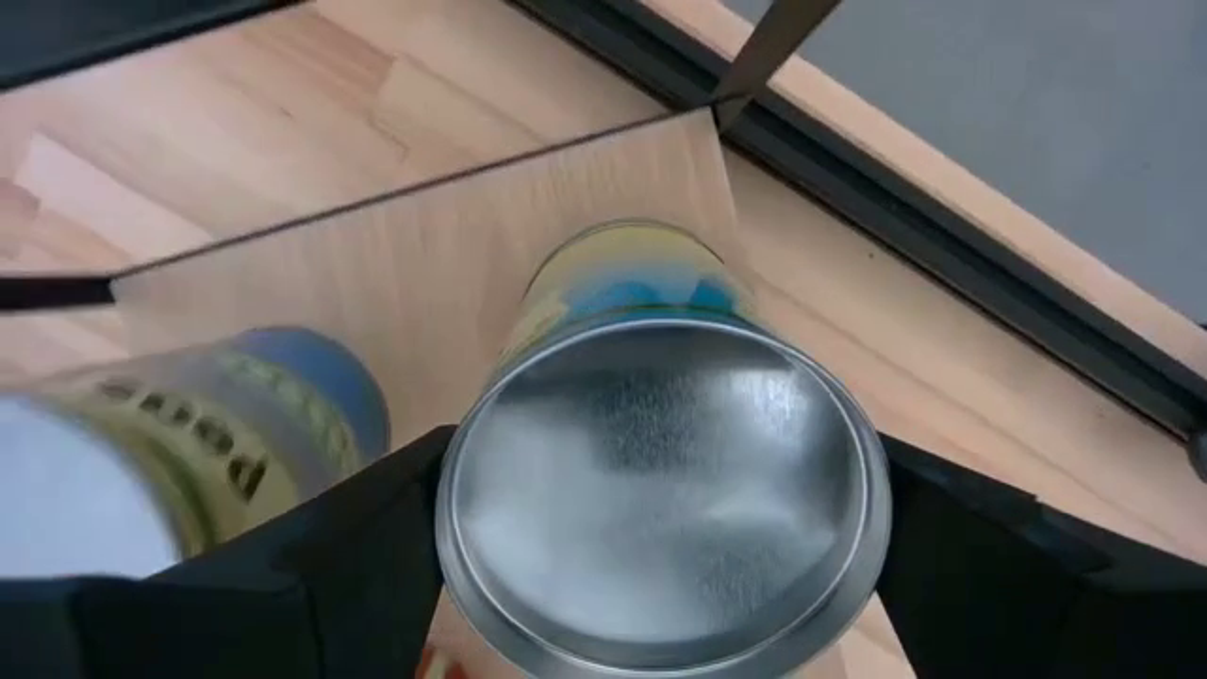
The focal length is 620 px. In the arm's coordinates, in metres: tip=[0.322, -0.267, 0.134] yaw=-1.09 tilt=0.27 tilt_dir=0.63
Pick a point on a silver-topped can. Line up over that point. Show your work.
Silver-topped can: at (661, 495)
Going straight down, the gripper lands at: (658, 449)
Offset right in the picture ≈ 0.000 m
Offset up in the picture ≈ -0.004 m
Picture right, in the arm's axes = (cos(yaw), sin(yaw)) = (cos(-1.09), sin(-1.09)) = (0.462, -0.887)
Picture up, in the arm's axes = (-sin(yaw), cos(yaw)) = (0.887, 0.462)
Move = offset right × picture right + offset up × picture up = 0.000 × (0.462, -0.887) + (-0.004) × (0.887, 0.462) = (-0.004, -0.002) m
Target = tip + move = (0.322, -0.267) + (-0.004, -0.002) = (0.318, -0.269) m
Length of the move = √((-0.004)² + (-0.002)²) = 0.004 m
Lined up already (within 0.02 m)? 0.004 < 0.02, so yes
